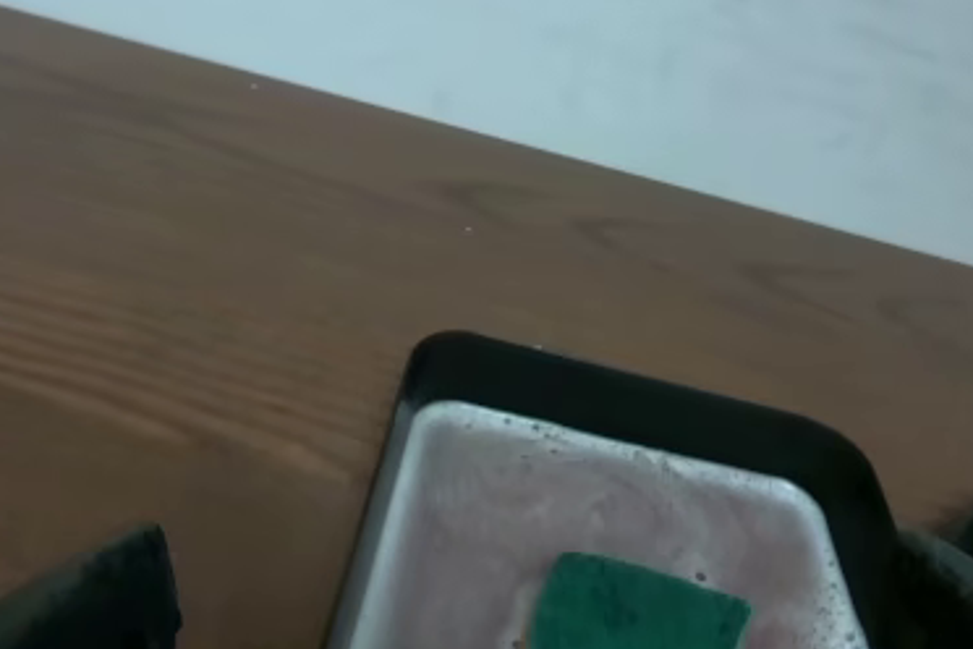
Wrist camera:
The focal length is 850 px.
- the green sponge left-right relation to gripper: right
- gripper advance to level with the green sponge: 102 millimeters
